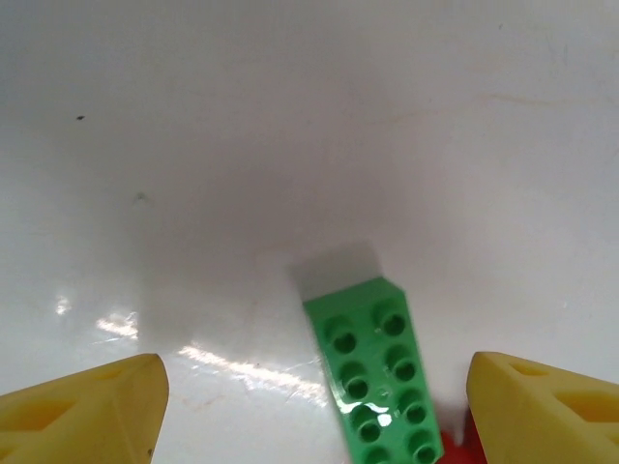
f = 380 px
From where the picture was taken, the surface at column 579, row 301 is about 15.7 centimeters away.
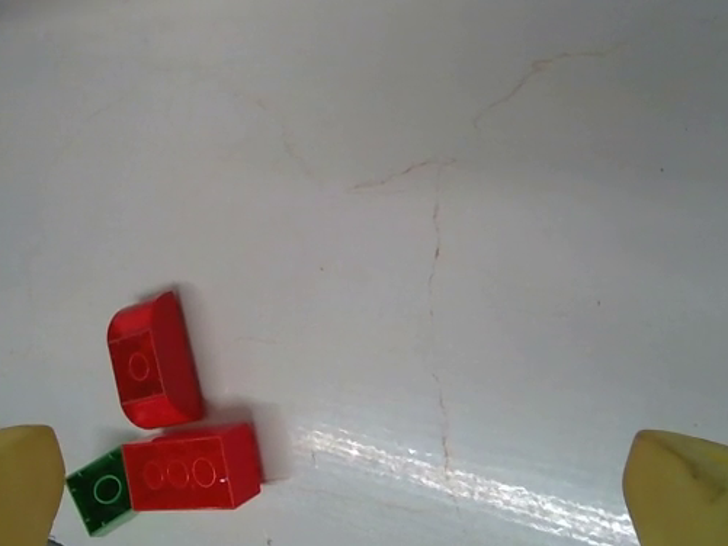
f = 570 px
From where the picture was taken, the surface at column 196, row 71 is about 26.8 centimeters away.
